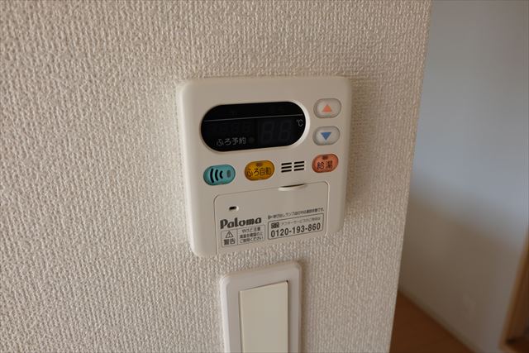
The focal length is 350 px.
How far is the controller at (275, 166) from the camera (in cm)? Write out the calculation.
Opposite edges: (263, 77), (263, 245)
True size ≈ 12.2 cm
Size in pixels = 245 − 77 = 168 px
Depth = focal length × true size ÷ size in pixels = 350 × 12.2 ÷ 168 = 25.4 cm
